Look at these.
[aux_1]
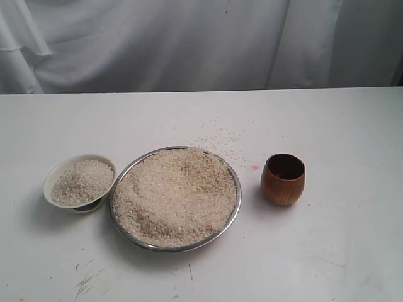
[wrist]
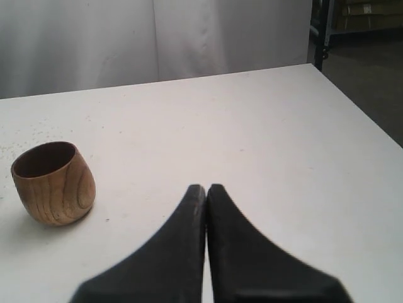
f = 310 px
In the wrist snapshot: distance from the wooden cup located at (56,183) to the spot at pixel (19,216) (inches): 4
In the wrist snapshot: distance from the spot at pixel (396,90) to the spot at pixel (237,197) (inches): 93
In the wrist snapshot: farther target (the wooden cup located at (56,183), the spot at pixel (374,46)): spot at pixel (374,46)
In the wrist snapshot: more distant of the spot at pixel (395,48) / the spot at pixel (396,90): spot at pixel (395,48)
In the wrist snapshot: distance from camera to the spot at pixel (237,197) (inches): 15
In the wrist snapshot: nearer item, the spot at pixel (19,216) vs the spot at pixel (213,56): spot at pixel (19,216)
